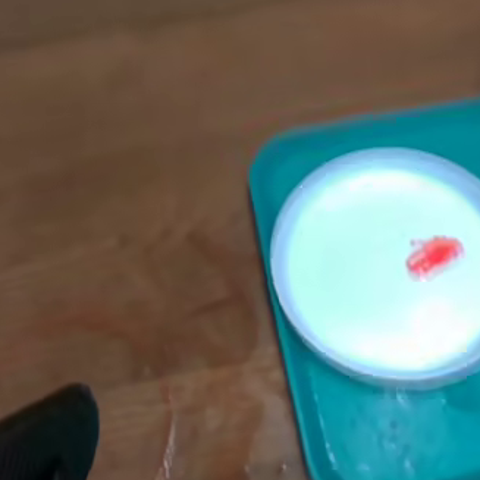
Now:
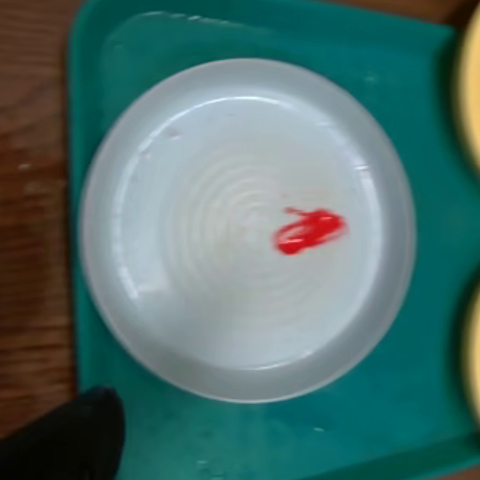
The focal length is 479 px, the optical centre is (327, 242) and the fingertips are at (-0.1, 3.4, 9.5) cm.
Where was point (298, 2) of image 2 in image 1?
[377, 116]
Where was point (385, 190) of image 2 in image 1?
out of view
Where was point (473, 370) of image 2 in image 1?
out of view
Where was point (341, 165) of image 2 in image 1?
[441, 203]
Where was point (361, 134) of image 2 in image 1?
[448, 177]
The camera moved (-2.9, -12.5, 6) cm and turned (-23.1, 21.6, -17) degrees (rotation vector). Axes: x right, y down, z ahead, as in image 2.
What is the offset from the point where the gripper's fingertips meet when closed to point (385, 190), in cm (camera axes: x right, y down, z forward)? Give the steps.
Same point in image 1: out of view, so can't triangulate
Estimated depth ≈ 29.9 cm
Right of the camera = (x - centre x) × depth / focal length = (385 - 327) × 29.9 / 479 = 3.6 cm
Down from the camera = (y - centre y) × depth / focal length = (190 - 242) × 29.9 / 479 = -3.2 cm
From the fingertips = (right, down, depth) - fingertips = (3.6, -3.2, 29.9) - (-0.1, 3.4, 9.5) = (3.7, -6.6, 20.4) cm
Is that point where the fingertips would close? no
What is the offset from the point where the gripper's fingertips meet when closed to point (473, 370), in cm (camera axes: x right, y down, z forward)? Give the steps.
Same point in image 1: out of view, so can't triangulate
Estimated depth ≈ 32.0 cm
Right of the camera = (x - centre x) × depth / focal length = (473 - 327) × 32.0 / 479 = 9.8 cm
Down from the camera = (y - centre y) × depth / focal length = (370 - 242) × 32.0 / 479 = 8.6 cm
From the fingertips = (right, down, depth) - fingertips = (9.8, 8.6, 32.0) - (-0.1, 3.4, 9.5) = (9.9, 5.2, 22.5) cm
Is that point where the fingertips would close? no
